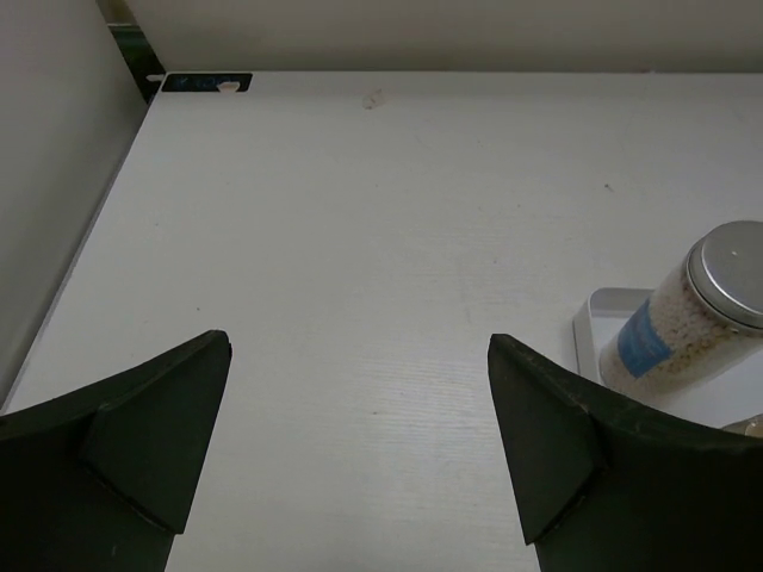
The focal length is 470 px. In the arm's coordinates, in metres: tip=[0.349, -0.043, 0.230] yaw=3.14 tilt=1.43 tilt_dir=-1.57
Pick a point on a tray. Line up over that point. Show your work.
Tray: pixel (724, 399)
Going straight down, the gripper lands at: (378, 472)
Error right in the picture ≈ 0.255 m
Error up in the picture ≈ 0.045 m
Picture right, in the arm's axes = (cos(yaw), sin(yaw)) = (cos(3.14), sin(3.14)) = (-1.000, 0.002)
Picture up, in the arm's axes = (-sin(yaw), cos(yaw)) = (-0.002, -1.000)
Move = error right × picture right + error up × picture up = 0.255 × (-1.000, 0.002) + 0.045 × (-0.002, -1.000) = (-0.255, -0.044) m
Target = tip + move = (0.349, -0.043) + (-0.255, -0.044) = (0.094, -0.087) m
Length of the move = √((-0.255)² + (-0.044)²) = 0.259 m
Lined up already (within 0.02 m)? 0.259 ≥ 0.02, so no
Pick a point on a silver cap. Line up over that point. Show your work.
Silver cap: pixel (724, 262)
Going straight down, the gripper lands at: (378, 472)
Error right in the picture ≈ 0.176 m
Error up in the picture ≈ 0.067 m
Picture right, in the arm's axes = (cos(yaw), sin(yaw)) = (cos(3.14), sin(3.14)) = (-1.000, 0.002)
Picture up, in the arm's axes = (-sin(yaw), cos(yaw)) = (-0.002, -1.000)
Move = error right × picture right + error up × picture up = 0.176 × (-1.000, 0.002) + 0.067 × (-0.002, -1.000) = (-0.176, -0.067) m
Target = tip + move = (0.349, -0.043) + (-0.176, -0.067) = (0.173, -0.110) m
Length of the move = √((-0.176)² + (-0.067)²) = 0.188 m
Lined up already (within 0.02 m)? 0.188 ≥ 0.02, so no
